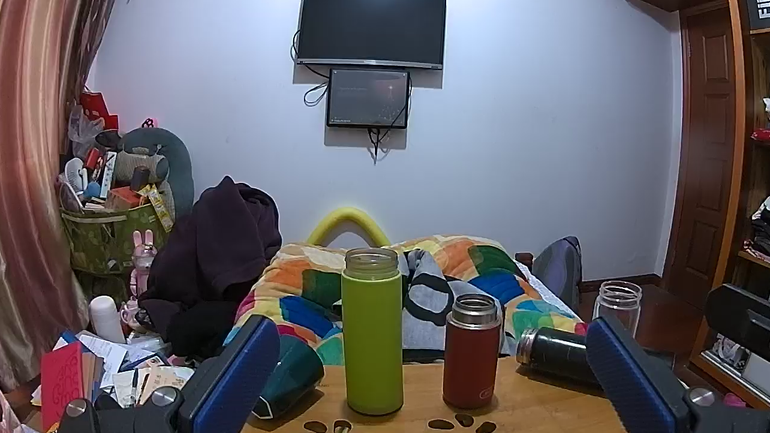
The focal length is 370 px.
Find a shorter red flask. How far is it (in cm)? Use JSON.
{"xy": [473, 352], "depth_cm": 36.9}
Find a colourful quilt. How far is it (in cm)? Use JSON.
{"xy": [470, 270], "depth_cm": 107.8}
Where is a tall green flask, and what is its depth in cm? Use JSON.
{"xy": [372, 333], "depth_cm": 35.0}
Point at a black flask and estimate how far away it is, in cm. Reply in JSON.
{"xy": [557, 354], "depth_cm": 42.4}
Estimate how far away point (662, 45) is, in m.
2.09
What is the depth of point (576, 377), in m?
0.41
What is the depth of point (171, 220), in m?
1.46
